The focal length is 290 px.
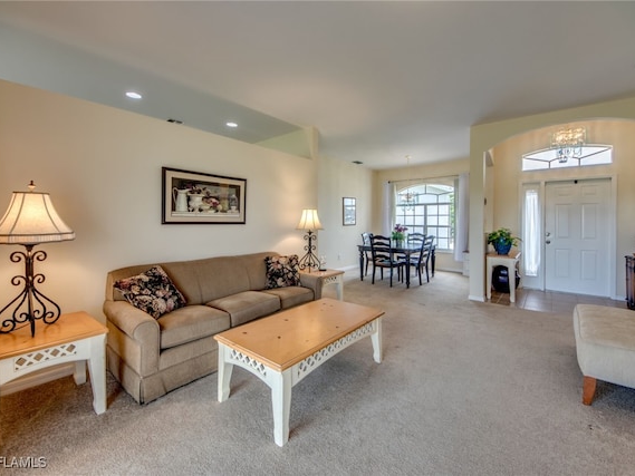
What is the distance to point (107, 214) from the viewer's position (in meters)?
2.65

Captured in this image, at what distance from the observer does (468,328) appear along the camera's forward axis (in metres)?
3.32

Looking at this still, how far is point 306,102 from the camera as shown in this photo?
11.5 feet

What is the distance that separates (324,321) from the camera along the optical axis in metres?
2.30

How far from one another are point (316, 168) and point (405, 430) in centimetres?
368

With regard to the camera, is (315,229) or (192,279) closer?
(192,279)

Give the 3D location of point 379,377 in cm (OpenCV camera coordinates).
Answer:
(50, 110, 230)

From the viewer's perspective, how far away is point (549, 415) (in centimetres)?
182

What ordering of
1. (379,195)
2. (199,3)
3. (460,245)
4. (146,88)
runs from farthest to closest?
(379,195) → (460,245) → (146,88) → (199,3)

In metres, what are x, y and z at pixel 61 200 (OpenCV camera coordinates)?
(-2.03, -0.30, 2.41)

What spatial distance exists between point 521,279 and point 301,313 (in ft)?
15.5

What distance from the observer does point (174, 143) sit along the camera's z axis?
308 centimetres

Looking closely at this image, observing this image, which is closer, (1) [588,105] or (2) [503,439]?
(2) [503,439]

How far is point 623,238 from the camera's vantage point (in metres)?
4.26

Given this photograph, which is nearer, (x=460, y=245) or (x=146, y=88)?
(x=146, y=88)

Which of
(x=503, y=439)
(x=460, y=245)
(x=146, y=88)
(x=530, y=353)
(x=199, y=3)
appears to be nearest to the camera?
(x=503, y=439)

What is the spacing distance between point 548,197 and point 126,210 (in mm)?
6117

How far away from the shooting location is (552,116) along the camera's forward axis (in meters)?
3.66

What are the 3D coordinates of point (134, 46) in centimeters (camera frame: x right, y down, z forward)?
(-147, -154, 241)

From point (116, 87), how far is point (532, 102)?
184 inches

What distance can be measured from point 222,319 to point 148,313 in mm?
539

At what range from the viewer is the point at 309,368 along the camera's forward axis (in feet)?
5.97

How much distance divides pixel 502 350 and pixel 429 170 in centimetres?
526
